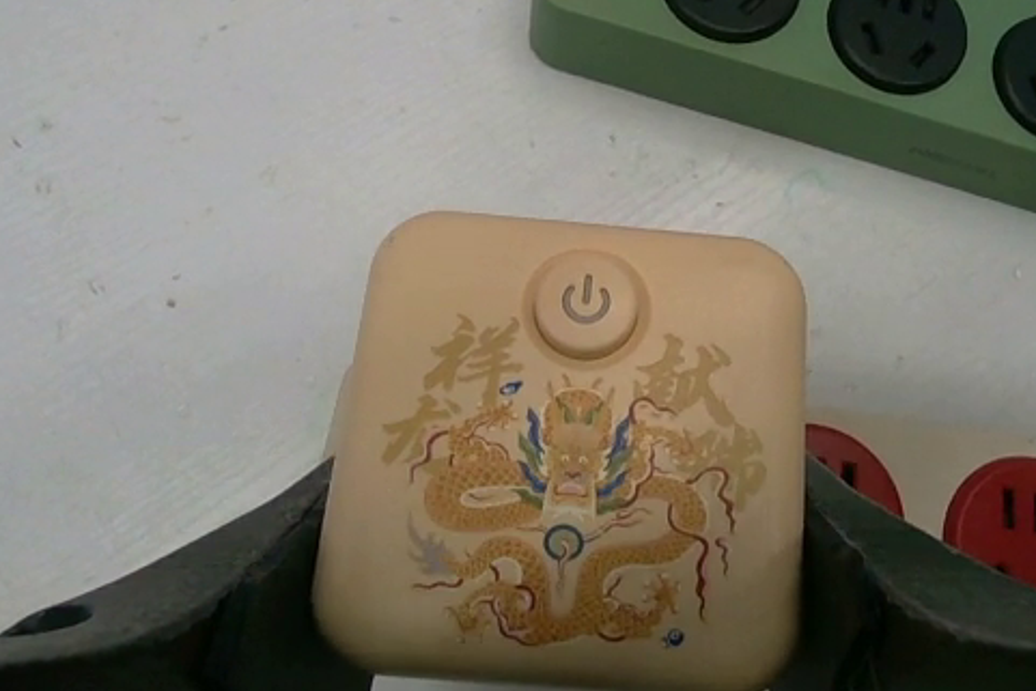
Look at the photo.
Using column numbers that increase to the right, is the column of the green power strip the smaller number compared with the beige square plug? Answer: no
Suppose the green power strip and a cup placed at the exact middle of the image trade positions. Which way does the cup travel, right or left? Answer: right
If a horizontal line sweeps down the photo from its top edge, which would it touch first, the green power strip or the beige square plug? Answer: the green power strip
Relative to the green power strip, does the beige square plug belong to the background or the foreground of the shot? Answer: the foreground
